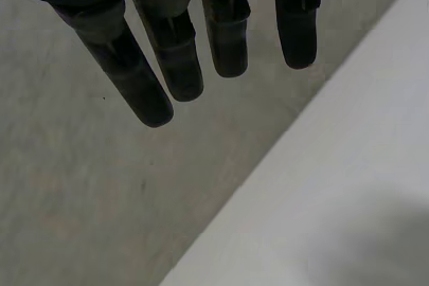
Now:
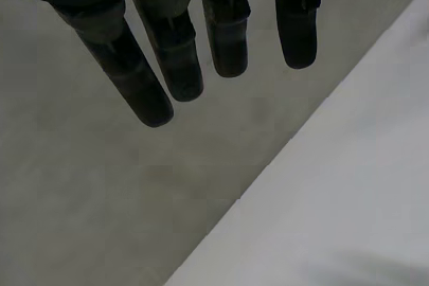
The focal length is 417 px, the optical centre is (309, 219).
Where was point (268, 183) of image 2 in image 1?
[368, 52]
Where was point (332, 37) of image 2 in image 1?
out of view
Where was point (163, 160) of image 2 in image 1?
[255, 26]
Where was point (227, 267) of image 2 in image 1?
[327, 138]
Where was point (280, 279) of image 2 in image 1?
[393, 140]
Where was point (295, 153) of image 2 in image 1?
[399, 16]
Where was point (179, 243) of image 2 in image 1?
[272, 120]
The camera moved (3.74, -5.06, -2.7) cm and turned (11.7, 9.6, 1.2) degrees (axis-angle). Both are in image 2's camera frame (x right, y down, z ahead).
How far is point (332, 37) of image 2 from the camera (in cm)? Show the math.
Same point in image 1: out of view, so can't triangulate
Depth ≈ 68.4 cm
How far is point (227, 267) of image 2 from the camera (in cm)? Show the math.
Same point in image 1: (327, 138)
Lens distortion: small
With the camera's turn undone = (327, 138) rotated by (-11.7, -9.6, -1.2) degrees = (256, 224)
Parallax in y = 224 − 267 = -43 px
Pixels from centre = 224 − 219 = 5 px
Depth = (focal length × move down − pixels from centre × move ahead) ÷ parallax = (417 × (-5.06) − 5 × (-2.7)) ÷ (-43) = (-2110.02 − (-13.5)) ÷ (-43) = -2096.52 ÷ (-43) = 48.8 cm
